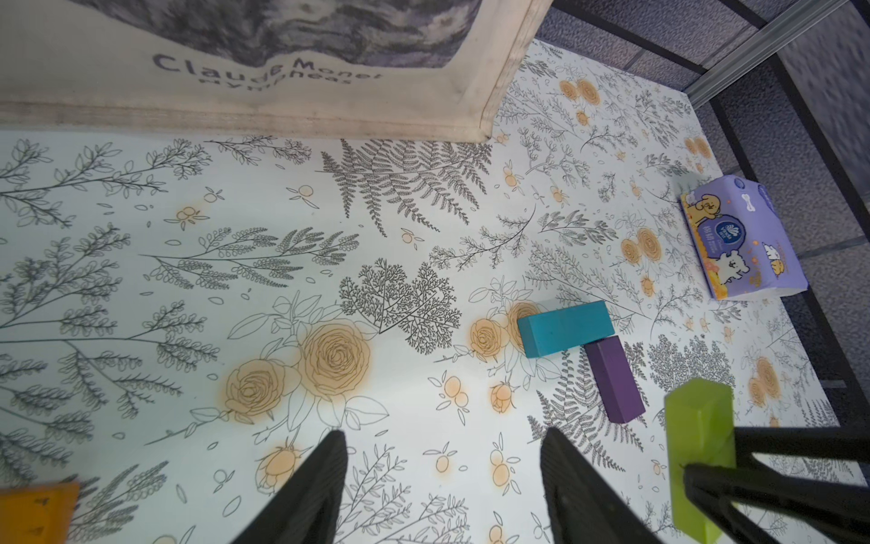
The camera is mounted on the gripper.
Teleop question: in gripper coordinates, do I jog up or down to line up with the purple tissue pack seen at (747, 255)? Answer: down
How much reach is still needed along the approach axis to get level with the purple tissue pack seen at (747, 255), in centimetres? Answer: 25.2 cm
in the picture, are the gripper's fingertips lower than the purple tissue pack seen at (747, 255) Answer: yes
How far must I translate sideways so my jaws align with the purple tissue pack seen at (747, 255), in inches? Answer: right 13.7 in
